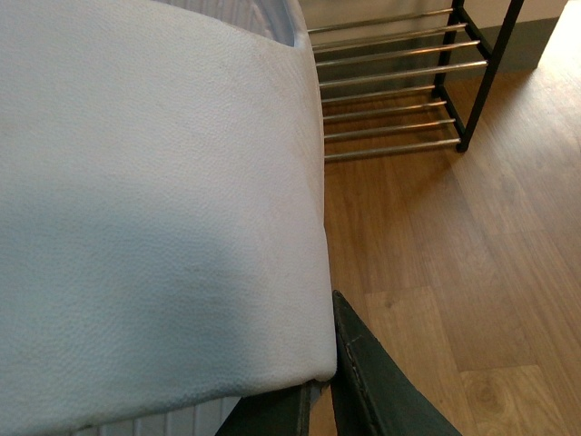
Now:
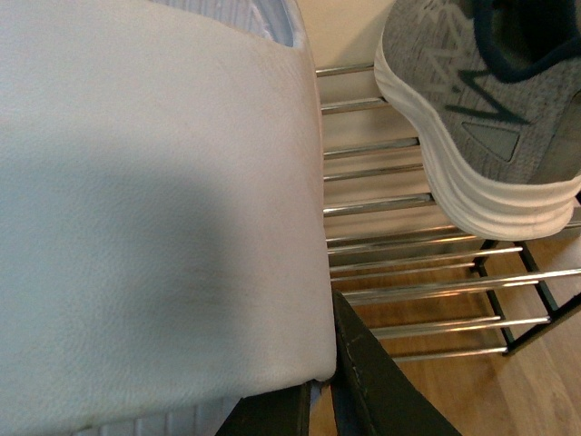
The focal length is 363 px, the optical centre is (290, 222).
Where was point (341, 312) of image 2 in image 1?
on the gripper
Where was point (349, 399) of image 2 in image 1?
on the gripper
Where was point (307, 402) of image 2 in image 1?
on the gripper
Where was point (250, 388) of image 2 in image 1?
moved
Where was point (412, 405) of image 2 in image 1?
on the gripper
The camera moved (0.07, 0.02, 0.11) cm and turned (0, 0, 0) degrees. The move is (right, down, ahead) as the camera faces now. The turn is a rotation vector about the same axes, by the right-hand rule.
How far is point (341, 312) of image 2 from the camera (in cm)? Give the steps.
In image 1: it moves with the camera, so can't triangulate
Depth by eye ≈ 7.9 cm
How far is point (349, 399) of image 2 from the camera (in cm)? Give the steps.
In image 1: it moves with the camera, so can't triangulate
Depth by eye ≈ 7.1 cm
